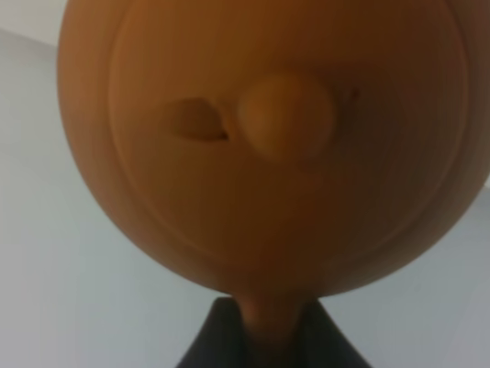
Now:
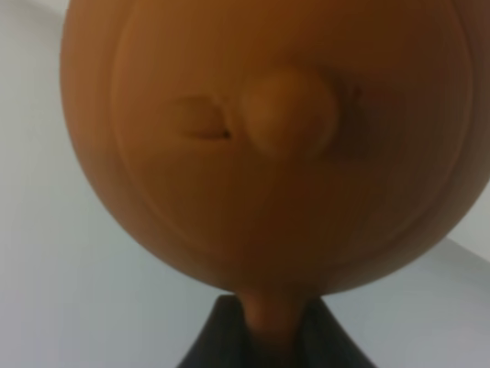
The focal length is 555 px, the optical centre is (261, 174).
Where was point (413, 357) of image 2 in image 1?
out of view
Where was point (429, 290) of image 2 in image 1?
out of view
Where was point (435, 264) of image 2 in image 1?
out of view
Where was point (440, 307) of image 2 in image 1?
out of view
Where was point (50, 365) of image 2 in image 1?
out of view
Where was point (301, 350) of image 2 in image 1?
on the gripper
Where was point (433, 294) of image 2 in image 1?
out of view
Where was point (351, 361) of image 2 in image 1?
on the gripper
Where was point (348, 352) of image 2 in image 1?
on the gripper
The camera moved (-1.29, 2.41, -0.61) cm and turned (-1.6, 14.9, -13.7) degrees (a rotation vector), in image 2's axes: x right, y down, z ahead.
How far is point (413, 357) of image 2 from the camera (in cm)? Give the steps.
Same point in image 1: out of view, so can't triangulate
Estimated depth ≈ 42.3 cm
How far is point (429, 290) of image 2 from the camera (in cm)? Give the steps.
Same point in image 1: out of view, so can't triangulate
Estimated depth ≈ 42.1 cm
